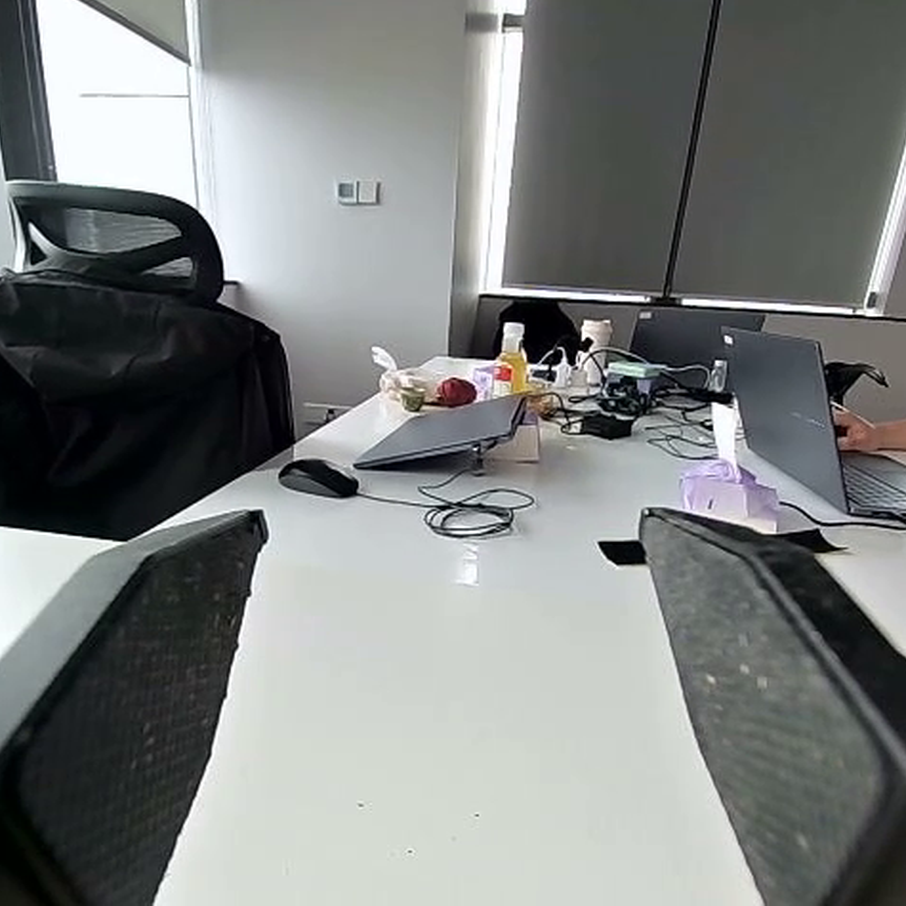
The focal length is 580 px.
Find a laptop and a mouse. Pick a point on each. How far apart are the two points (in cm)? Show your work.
Laptop: pixel (475, 428), depth: about 85.9 cm
Mouse: pixel (309, 475), depth: about 73.1 cm
Difference across the image: about 23.1 cm
Depth difference = 85.9 - 73.1 = 12.8 cm
Straight-line distance = sqrt(difference across the image^2 + depth difference^2) = sqrt(23.1^2 + 12.8^2) = 26.4 cm
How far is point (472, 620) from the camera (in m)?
0.48
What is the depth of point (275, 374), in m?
0.86
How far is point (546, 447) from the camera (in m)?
1.01
